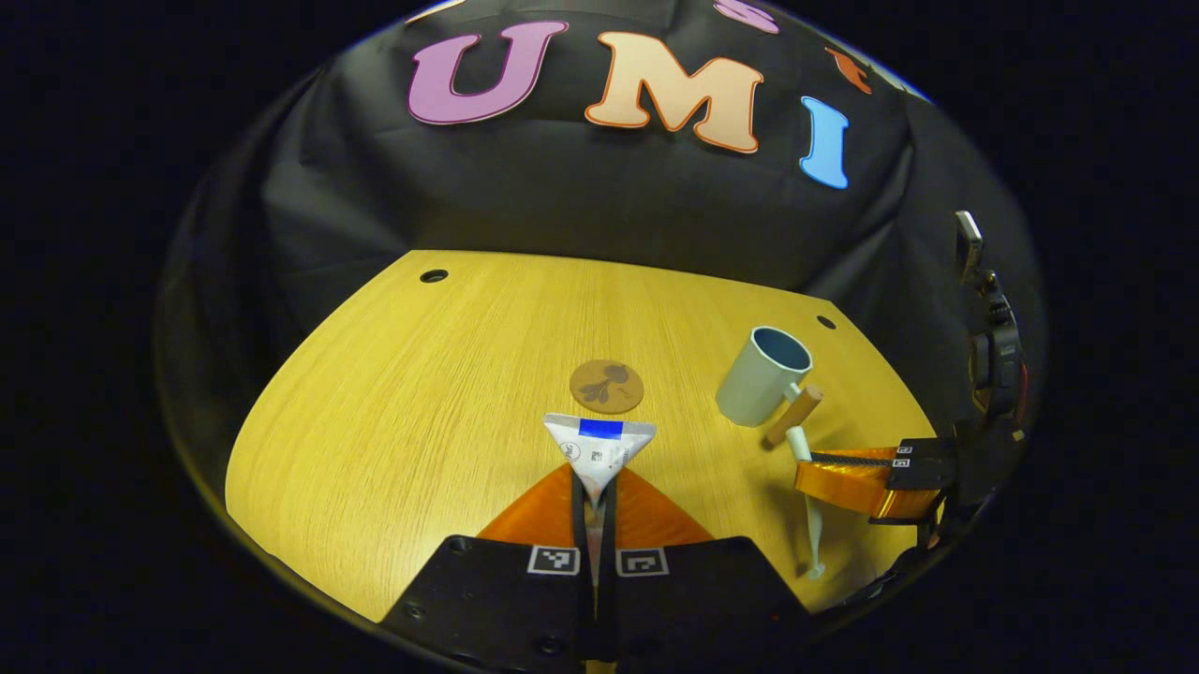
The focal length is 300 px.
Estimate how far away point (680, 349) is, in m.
0.411
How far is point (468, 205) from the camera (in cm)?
49.0
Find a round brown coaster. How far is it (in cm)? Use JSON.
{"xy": [607, 386], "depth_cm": 33.2}
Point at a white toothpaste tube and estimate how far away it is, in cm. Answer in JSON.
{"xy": [599, 447], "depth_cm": 12.6}
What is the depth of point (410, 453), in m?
0.217
